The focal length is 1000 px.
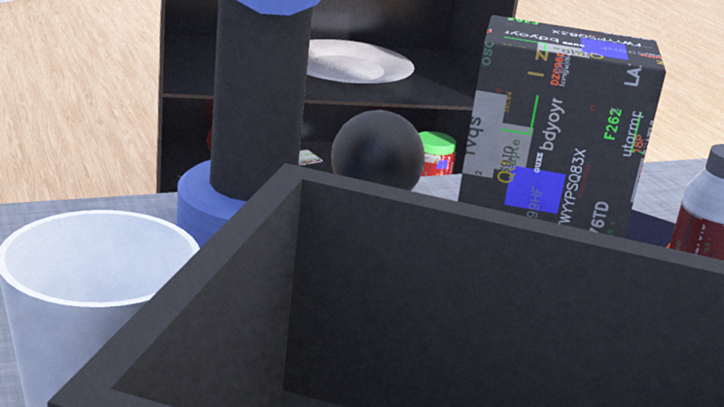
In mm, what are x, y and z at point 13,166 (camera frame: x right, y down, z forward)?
(-735, -78, 2113)

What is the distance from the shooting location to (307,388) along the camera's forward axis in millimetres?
500

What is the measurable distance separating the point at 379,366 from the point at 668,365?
0.438 ft

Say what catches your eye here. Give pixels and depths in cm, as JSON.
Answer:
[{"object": "ball", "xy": [379, 150], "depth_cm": 67.9}, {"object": "box", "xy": [561, 123], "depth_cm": 53.4}]

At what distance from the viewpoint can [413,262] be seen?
0.455m

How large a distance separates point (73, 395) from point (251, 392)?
0.161 metres

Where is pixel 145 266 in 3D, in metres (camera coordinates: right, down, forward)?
(-0.099, 0.029, 0.457)

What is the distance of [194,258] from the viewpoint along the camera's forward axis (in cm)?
37.9

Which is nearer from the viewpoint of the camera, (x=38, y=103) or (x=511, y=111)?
(x=511, y=111)

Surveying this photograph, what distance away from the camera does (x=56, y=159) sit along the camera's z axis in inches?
85.41

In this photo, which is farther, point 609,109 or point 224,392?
point 609,109

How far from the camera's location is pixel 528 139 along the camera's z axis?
54.1 cm

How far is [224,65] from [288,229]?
0.176 meters

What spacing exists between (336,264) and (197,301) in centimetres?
11.9

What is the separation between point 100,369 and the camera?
31.0 cm

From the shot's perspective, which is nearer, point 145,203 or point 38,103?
point 145,203

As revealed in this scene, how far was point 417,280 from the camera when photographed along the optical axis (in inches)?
18.03

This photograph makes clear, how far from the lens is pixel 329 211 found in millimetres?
457
